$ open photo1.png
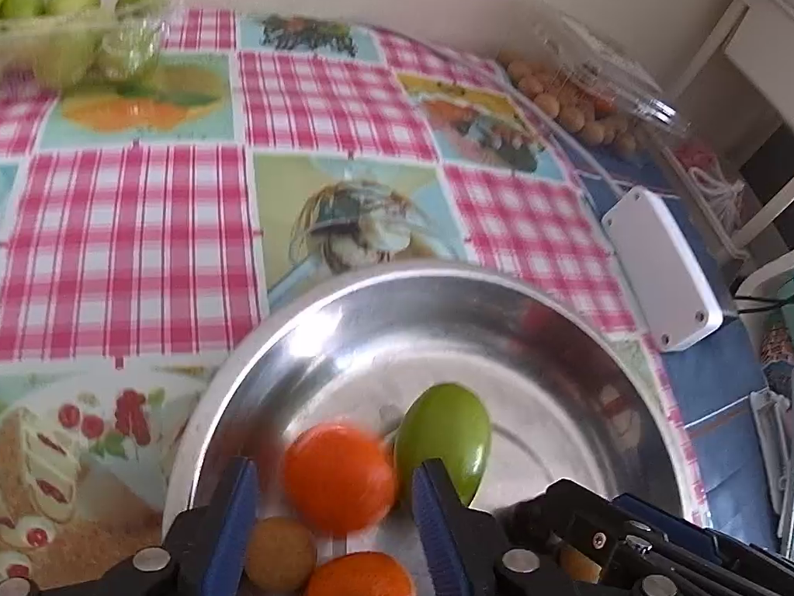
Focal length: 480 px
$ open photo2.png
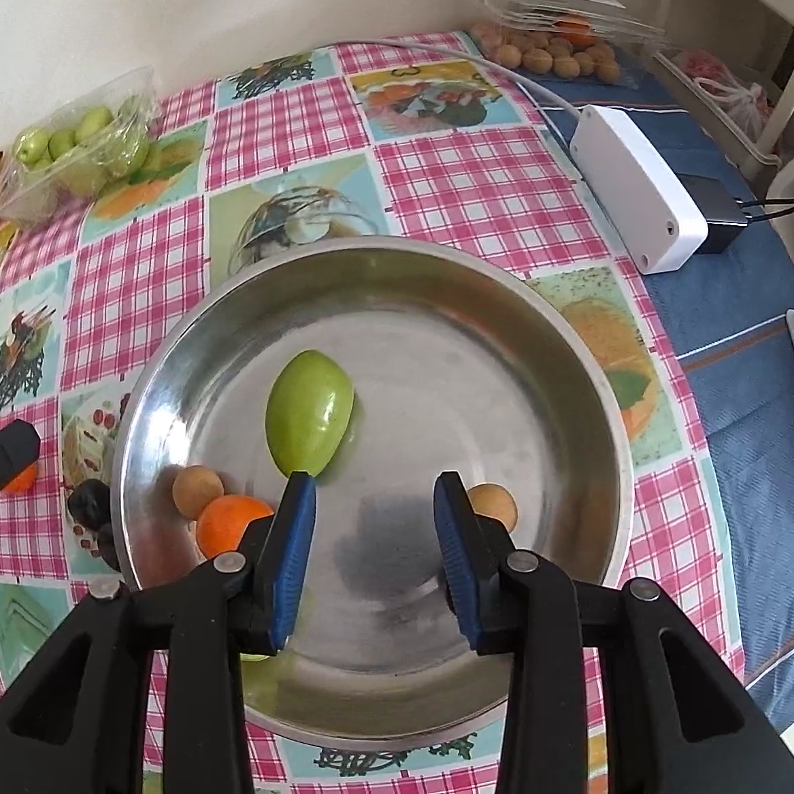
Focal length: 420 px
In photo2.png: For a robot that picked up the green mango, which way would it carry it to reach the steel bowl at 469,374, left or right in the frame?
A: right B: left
A
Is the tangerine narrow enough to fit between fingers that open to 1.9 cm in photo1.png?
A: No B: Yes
A
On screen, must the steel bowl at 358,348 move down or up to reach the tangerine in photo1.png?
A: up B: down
B
